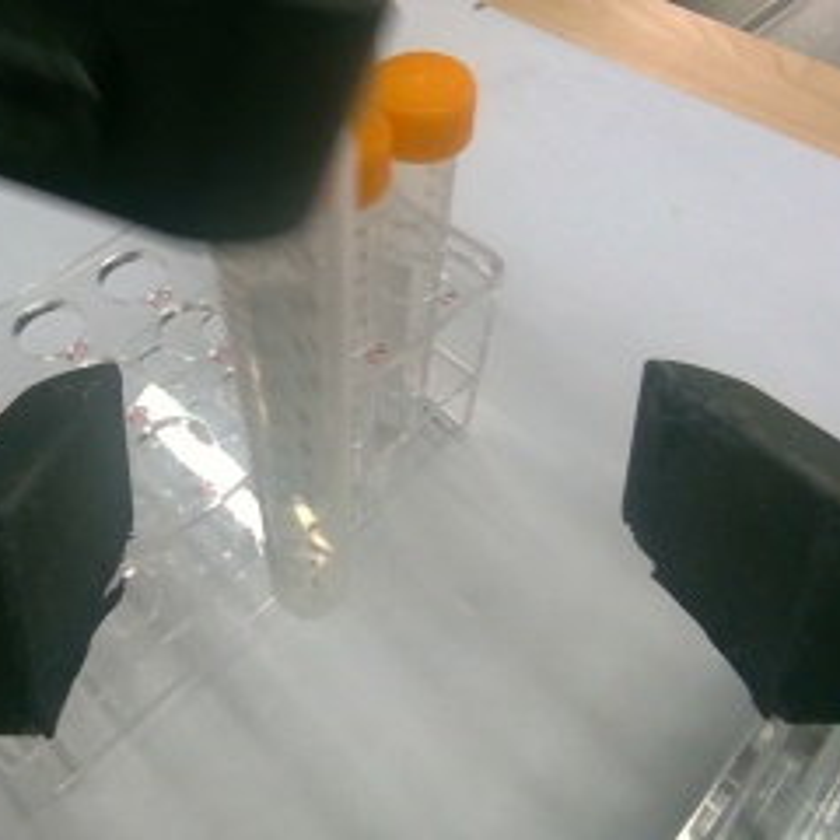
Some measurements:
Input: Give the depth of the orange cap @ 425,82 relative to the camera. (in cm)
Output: It's 14.1 cm away.
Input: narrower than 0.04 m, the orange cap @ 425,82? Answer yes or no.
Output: Yes.
